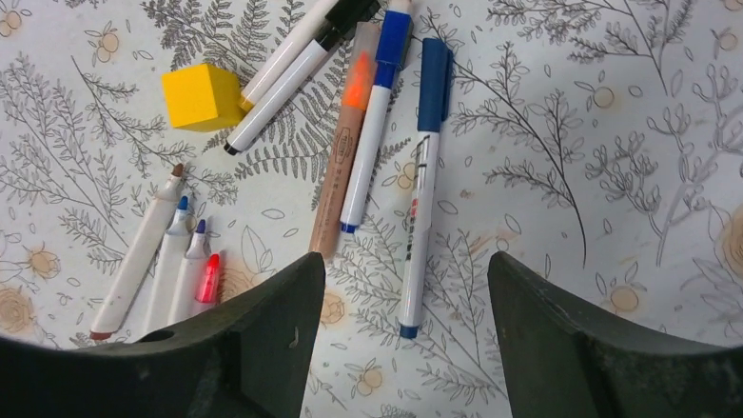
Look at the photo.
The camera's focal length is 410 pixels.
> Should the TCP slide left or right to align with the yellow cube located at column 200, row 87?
Left
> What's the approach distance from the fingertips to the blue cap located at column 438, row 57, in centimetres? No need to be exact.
9 centimetres
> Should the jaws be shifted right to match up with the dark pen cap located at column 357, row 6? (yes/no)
No
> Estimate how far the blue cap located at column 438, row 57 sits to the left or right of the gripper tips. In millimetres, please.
15 millimetres right
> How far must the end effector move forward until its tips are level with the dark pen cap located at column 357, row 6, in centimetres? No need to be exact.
11 centimetres
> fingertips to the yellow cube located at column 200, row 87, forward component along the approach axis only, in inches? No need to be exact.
3 inches
